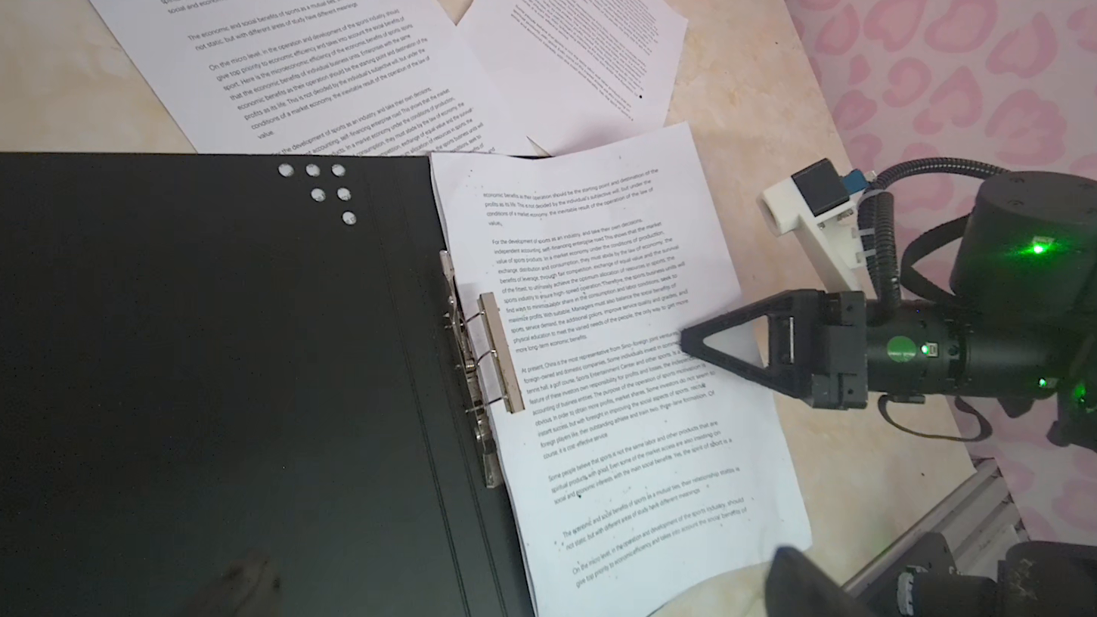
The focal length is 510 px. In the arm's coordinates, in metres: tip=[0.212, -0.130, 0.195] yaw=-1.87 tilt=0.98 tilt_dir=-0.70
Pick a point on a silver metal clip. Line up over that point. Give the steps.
Silver metal clip: pixel (485, 351)
Spot straight below the gripper: (314, 544)
Offset right in the image ~ 0.080 m
Offset up in the image ~ 0.096 m
Image right, in the arm's axes = (cos(yaw), sin(yaw)) = (cos(-1.87), sin(-1.87)) = (-0.295, -0.956)
Image up, in the arm's axes = (-sin(yaw), cos(yaw)) = (0.956, -0.295)
Move = offset right * image right + offset up * image up = 0.080 * (-0.295, -0.956) + 0.096 * (0.956, -0.295) = (0.068, -0.105) m
New position = tip + move = (0.212, -0.130) + (0.068, -0.105) = (0.280, -0.235) m
Length of the move = sqrt(0.068**2 + (-0.105)**2) = 0.125 m
Lined up already (within 0.02 m)? 0.125 >= 0.02, so no
